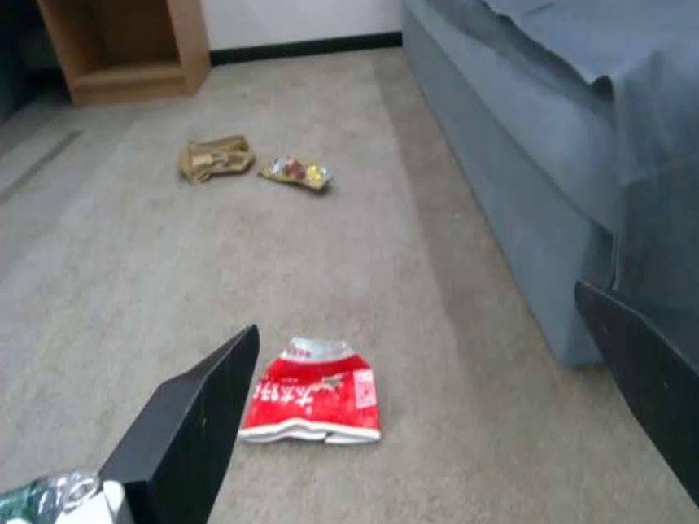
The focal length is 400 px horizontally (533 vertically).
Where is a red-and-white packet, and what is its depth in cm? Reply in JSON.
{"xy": [316, 395], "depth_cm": 49.6}
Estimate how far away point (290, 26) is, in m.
1.650
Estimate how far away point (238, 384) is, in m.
0.109
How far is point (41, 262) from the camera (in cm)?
74.6
